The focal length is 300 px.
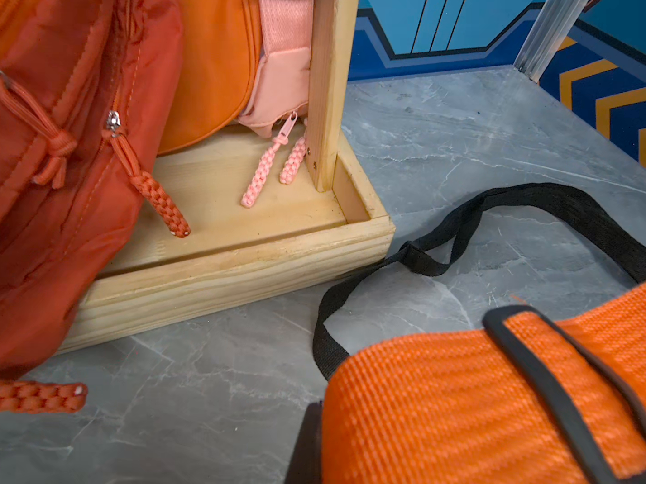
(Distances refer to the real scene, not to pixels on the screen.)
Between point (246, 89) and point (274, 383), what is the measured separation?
226 millimetres

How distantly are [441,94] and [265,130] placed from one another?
1.031ft

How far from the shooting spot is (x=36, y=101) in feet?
0.479

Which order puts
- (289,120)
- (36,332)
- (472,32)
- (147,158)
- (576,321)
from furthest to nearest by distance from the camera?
(472,32) > (289,120) > (147,158) > (36,332) > (576,321)

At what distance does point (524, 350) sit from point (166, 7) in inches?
10.06

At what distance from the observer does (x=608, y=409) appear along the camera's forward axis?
0.083 metres

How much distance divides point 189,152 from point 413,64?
16.33 inches

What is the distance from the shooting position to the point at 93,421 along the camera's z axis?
0.642 feet

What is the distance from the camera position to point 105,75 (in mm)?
185

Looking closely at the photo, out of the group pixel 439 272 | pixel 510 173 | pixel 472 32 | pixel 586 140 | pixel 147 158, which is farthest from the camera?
pixel 472 32

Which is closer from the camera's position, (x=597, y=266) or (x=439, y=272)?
(x=439, y=272)

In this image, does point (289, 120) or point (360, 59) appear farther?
point (360, 59)

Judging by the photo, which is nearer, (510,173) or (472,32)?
(510,173)

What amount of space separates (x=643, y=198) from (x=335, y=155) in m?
0.402

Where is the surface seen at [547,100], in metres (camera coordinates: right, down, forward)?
(0.370, -0.218, 0.500)

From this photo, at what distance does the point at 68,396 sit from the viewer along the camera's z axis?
6.17 inches

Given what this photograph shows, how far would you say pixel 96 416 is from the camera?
0.197 meters

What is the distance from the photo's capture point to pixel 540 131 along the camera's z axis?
0.445 metres

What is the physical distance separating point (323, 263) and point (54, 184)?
17.1 cm

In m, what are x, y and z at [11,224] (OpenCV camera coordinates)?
(-0.175, -0.009, 0.172)

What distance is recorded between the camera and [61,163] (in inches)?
6.46

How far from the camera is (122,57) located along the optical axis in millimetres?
188

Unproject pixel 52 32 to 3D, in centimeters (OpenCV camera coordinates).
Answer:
(-12.6, -9.1, 14.3)
